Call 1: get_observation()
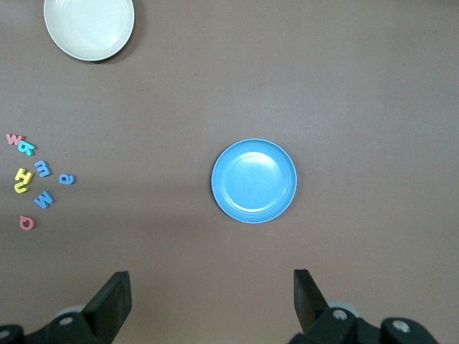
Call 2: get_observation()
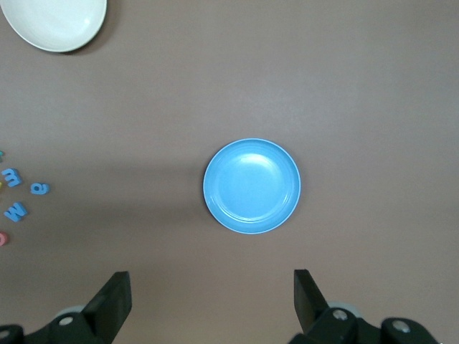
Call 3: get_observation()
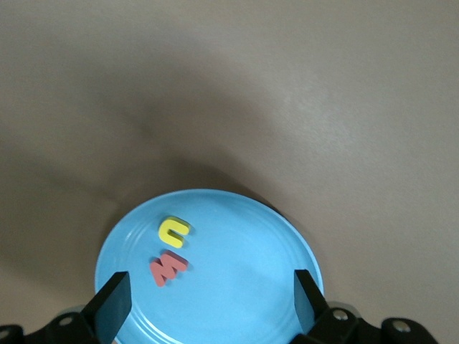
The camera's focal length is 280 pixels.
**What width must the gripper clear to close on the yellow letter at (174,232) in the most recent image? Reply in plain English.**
Edge to edge, the yellow letter at (174,232) in the most recent image spans 0.02 metres.

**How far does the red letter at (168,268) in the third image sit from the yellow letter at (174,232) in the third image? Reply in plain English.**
The yellow letter at (174,232) in the third image and the red letter at (168,268) in the third image are 0.03 metres apart.

